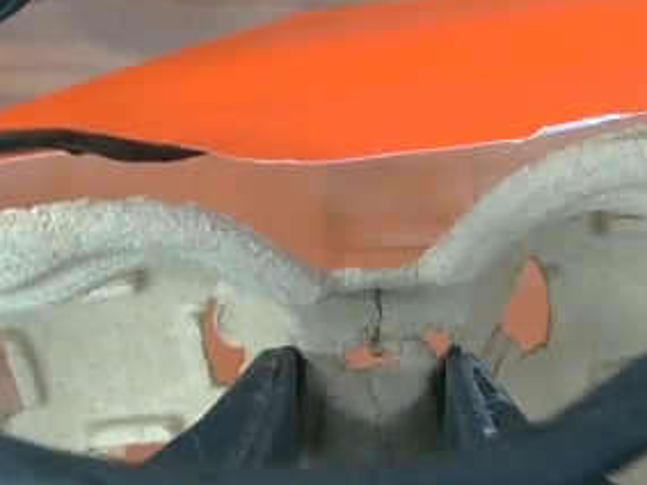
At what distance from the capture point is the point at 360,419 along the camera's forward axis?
0.134 meters

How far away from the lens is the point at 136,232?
0.387 ft

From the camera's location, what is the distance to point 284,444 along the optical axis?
11.5 centimetres

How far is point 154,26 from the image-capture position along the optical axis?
1.387ft

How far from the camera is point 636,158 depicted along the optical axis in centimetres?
12.0

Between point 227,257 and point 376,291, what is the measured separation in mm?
21

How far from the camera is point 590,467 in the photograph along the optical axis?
0.283 ft

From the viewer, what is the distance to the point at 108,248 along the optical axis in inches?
4.73

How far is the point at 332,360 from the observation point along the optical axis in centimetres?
13.1

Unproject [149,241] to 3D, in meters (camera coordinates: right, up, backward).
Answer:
(-0.022, 0.000, -0.119)

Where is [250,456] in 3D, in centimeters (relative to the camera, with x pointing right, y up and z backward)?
(-0.8, -2.4, -9.9)

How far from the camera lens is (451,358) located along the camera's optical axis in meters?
0.137

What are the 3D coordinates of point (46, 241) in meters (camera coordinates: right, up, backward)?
(-0.036, 0.000, -0.120)
